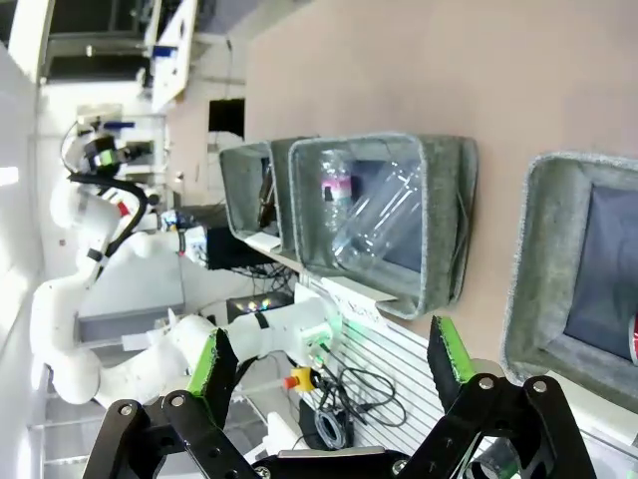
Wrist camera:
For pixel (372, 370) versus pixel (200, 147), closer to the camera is pixel (372, 370).
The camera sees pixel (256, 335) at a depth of 0.90m.
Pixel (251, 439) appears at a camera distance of 3.34m.
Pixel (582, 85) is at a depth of 0.28m.
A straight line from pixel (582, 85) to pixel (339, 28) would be 0.46m long.
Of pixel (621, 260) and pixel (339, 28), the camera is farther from pixel (339, 28).
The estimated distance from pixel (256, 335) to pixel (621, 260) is 0.80m.
